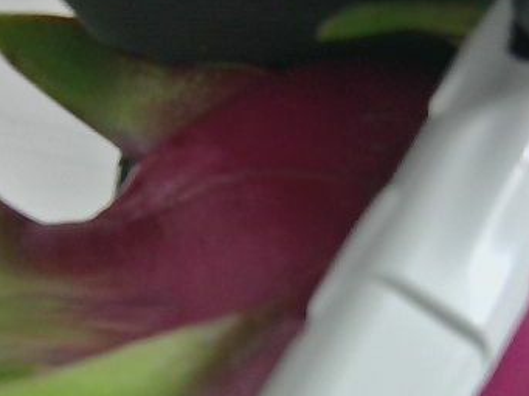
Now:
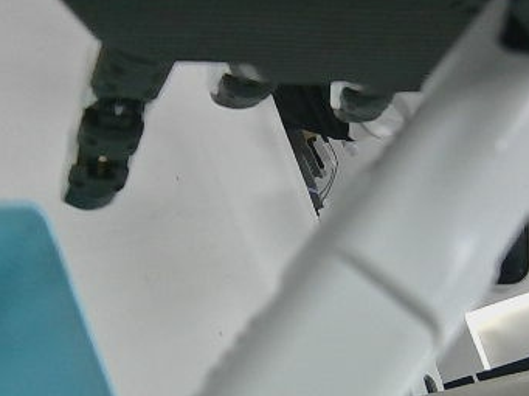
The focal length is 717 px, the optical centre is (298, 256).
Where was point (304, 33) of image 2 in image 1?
moved
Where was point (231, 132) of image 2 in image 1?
hidden
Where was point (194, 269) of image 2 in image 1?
out of view
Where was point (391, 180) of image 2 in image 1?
moved
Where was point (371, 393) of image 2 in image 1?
moved
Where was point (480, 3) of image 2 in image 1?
on the gripper
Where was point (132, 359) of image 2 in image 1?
out of view
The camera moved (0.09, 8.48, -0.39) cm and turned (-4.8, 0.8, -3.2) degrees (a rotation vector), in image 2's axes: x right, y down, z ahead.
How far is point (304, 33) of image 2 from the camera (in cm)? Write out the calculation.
Match in image 1: it moved, so can't triangulate
Estimated depth ≈ 10.0 cm
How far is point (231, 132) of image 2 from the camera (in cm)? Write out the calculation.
Match in image 1: hidden, so can't triangulate
Estimated depth ≈ 106.9 cm
